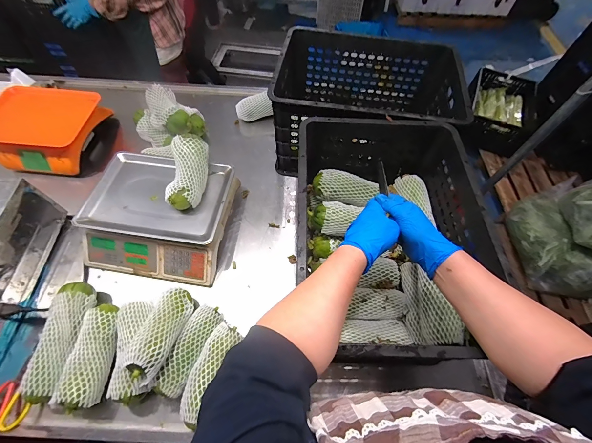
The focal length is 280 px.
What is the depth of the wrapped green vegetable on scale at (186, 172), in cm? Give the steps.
Endpoints: (191, 136), (182, 210)
True span ≈ 18.9 cm
Span in pixels = √((191 - 182)² + (210 - 136)²) = 75 px
Depth = focal length × true span / span in pixels = 280 × 18.9 / 75 = 70.6 cm
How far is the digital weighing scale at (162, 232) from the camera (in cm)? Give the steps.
Endpoints: (72, 219), (220, 243)
True span ≈ 39.6 cm
Span in pixels = √((220 - 72)² + (243 - 219)²) = 150 px
Depth = focal length × true span / span in pixels = 280 × 39.6 / 150 = 73.9 cm
